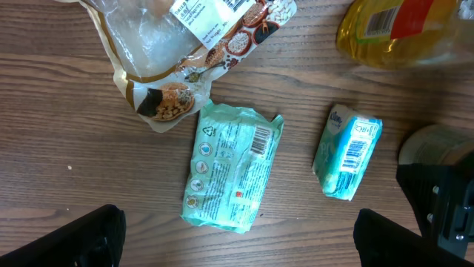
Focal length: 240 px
If a laser pointer held at the barcode label near (262, 136) put its dot on the yellow bottle near (398, 33), in which direction across the image was it shining, left or right? Format: JSON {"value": "right"}
With columns numbered from the right edge, is the column shift that would bring the yellow bottle near (398, 33) to the centre negative or positive? Format: JSON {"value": "positive"}
If the true camera distance of the yellow bottle near (398, 33) were mistakenly recorded as the distance of the barcode label near (262, 136), would the recorded value for the barcode label near (262, 136) be too low or too high? Format: JSON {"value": "too low"}
